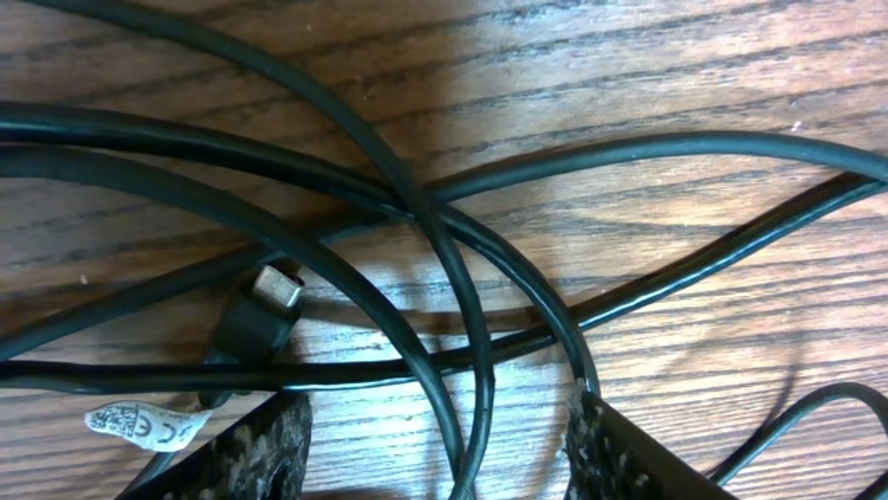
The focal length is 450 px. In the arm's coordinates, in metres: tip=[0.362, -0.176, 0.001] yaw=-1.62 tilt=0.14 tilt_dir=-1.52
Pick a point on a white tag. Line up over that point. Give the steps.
White tag: at (156, 428)
Where the gripper would land: (440, 410)
Gap right in the image ≈ -0.054 m
Gap up in the image ≈ 0.005 m, after correcting for the viewing angle (in raw pixels, the point is below the landing spot)
Image right, in the arm's axes = (cos(yaw), sin(yaw)) = (cos(-1.62), sin(-1.62)) = (-0.049, -0.999)
Image up, in the arm's axes = (-sin(yaw), cos(yaw)) = (0.999, -0.049)
Move = gap right · image right + gap up · image up = -0.054 · (-0.049, -0.999) + 0.005 · (0.999, -0.049) = (0.008, 0.054) m
Target = tip + move = (0.362, -0.176) + (0.008, 0.054) = (0.370, -0.122) m
Length of the move = √(0.008² + 0.054²) = 0.055 m
Lined up before the move (within 0.02 m)? 0.055 ≥ 0.02, so no
